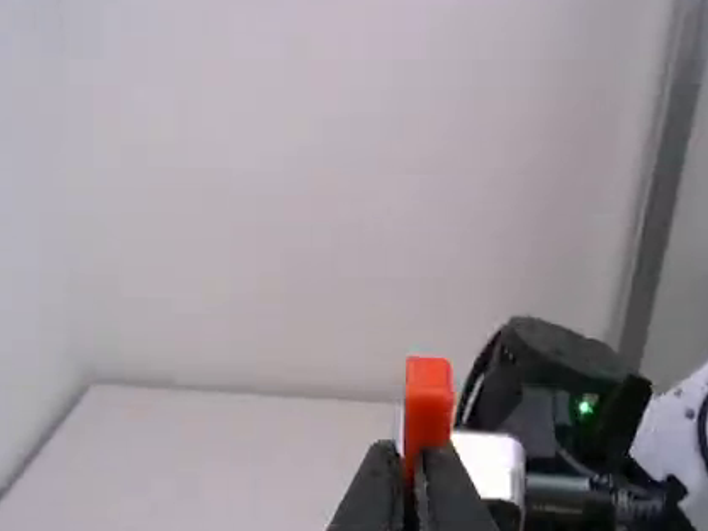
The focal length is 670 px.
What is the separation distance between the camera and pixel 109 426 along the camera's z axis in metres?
0.929

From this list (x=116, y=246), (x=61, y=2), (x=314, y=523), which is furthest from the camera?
(x=116, y=246)

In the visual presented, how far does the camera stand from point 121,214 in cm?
94.1

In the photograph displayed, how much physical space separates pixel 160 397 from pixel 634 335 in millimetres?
701

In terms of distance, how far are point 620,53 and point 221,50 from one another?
52.6 cm

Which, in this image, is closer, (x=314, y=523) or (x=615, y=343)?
(x=314, y=523)

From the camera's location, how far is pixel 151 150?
0.908 meters

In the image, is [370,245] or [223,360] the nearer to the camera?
[370,245]

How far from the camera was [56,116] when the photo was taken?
2.892ft

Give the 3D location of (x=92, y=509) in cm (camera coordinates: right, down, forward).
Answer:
(-29.1, 27.3, 77.8)

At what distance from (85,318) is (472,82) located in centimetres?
64.6

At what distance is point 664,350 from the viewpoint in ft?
3.225

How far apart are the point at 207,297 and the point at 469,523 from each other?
37.05 inches

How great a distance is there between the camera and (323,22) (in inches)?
33.15

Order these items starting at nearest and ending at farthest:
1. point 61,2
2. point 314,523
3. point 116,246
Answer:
1. point 314,523
2. point 61,2
3. point 116,246

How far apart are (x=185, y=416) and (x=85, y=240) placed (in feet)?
0.933

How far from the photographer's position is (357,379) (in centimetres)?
101.9

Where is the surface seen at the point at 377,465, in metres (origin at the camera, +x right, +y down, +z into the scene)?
(0.003, 0.025, 0.083)

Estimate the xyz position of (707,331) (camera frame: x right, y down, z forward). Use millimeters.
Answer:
(537, 102, 972)

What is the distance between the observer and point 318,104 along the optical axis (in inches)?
34.63

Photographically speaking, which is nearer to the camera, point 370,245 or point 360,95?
point 360,95

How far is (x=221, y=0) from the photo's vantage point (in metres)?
0.837
